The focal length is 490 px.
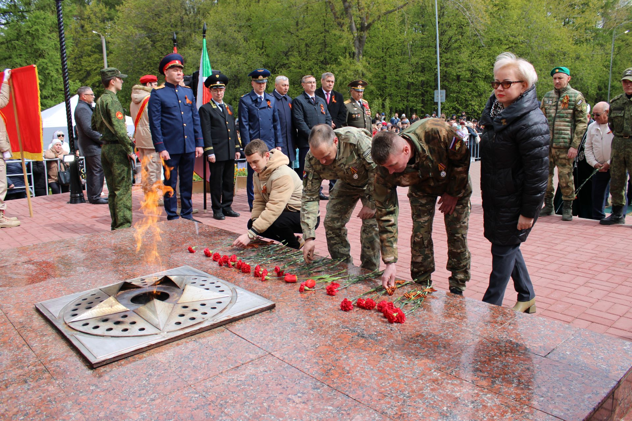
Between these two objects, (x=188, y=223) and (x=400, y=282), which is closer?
(x=400, y=282)

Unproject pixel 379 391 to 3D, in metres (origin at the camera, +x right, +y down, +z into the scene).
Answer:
(0.25, 0.71, 1.92)

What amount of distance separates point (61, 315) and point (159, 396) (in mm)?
1098

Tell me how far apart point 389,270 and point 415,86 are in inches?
1238

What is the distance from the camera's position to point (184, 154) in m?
7.09

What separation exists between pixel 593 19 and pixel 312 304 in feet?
145

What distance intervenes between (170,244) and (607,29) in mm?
49494

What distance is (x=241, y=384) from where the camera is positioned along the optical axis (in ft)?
6.55

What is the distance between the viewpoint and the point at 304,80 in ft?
27.9

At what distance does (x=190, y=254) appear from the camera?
3.98 meters

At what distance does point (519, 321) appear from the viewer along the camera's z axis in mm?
2506

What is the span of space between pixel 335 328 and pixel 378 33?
3120cm

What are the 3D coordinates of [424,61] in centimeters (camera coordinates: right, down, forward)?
(697, -958, 3167)

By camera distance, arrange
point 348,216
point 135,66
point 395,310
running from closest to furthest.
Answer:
point 395,310 < point 348,216 < point 135,66

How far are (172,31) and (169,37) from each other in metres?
0.66

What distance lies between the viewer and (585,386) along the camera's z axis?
1908mm

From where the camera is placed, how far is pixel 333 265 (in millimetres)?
3525

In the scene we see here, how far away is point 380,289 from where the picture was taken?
3.02 meters

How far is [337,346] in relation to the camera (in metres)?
2.30

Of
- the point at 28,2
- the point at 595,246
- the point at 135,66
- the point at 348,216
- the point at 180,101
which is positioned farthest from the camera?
the point at 135,66

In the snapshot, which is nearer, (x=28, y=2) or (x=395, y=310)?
(x=395, y=310)

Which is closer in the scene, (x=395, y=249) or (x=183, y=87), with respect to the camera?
(x=395, y=249)

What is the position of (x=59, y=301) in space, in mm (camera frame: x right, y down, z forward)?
(-1521, 540, 2916)
